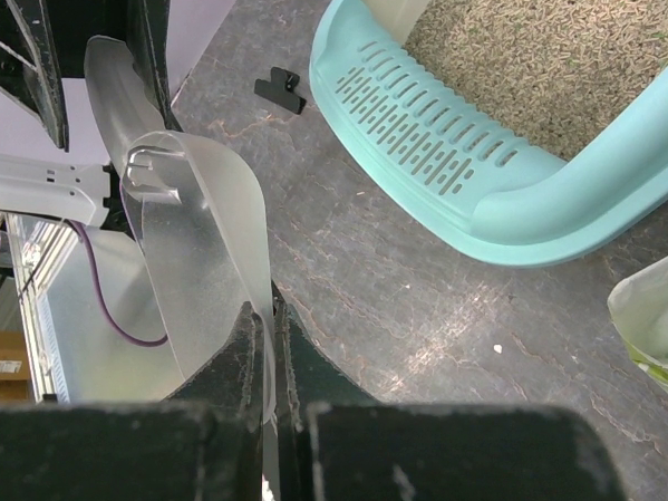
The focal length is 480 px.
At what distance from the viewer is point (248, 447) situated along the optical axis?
44mm

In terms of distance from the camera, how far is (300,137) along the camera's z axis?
0.594 meters

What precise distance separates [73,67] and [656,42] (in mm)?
407

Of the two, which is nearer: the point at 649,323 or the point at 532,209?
the point at 649,323

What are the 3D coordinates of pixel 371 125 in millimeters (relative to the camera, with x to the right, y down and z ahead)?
(29, -101, 396)

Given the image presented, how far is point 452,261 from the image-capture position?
449 mm

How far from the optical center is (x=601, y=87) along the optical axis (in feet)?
1.314

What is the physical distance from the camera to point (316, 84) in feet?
1.463

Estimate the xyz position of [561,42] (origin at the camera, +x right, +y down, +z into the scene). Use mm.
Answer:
(188, -173, 425)

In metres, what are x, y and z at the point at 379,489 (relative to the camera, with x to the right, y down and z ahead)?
(0.003, 0.015, 0.031)

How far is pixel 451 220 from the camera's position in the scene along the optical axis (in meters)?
0.345

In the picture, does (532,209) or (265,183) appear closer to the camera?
(532,209)

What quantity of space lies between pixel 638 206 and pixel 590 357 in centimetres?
13.4

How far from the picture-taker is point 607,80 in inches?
15.72

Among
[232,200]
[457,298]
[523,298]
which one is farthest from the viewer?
[457,298]

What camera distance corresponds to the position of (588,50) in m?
0.411

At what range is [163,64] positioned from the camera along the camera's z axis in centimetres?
22.7

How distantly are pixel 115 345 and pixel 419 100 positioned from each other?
626mm

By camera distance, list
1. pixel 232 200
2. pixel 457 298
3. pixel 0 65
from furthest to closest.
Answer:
pixel 457 298, pixel 0 65, pixel 232 200

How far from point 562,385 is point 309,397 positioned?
0.356m

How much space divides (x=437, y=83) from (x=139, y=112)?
0.256 m

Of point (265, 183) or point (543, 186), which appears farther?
point (265, 183)
